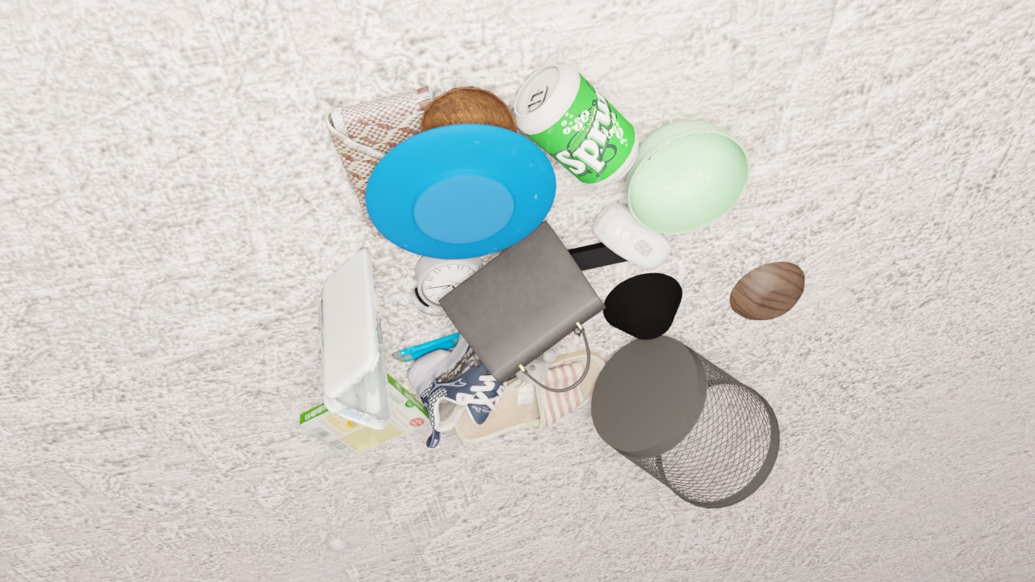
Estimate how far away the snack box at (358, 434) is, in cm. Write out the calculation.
Opposite edges: (318, 439), (416, 398)
Actual size across the line of sight ~ 17.2 cm
Apparent size = sqrt((416 - 318)**2 + (439 - 398)**2) = 106 px
Focal length ~ 740 px
Distance = focal length * actual size / apparent size = 740 * 17.2 / 106 = 120.1 cm
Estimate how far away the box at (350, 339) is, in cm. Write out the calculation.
Opposite edges: (361, 249), (375, 428)
Actual size across the line of sight ~ 23.0 cm
Apparent size = sqrt((375 - 361)**2 + (428 - 249)**2) = 180 px
Distance = focal length * actual size / apparent size = 740 * 23.0 / 180 = 94.6 cm
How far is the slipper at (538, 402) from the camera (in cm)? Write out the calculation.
Opposite edges: (460, 438), (604, 362)
Actual size across the line of sight ~ 25.7 cm
Apparent size = sqrt((604 - 460)**2 + (438 - 362)**2) = 163 px
Distance = focal length * actual size / apparent size = 740 * 25.7 / 163 = 116.7 cm
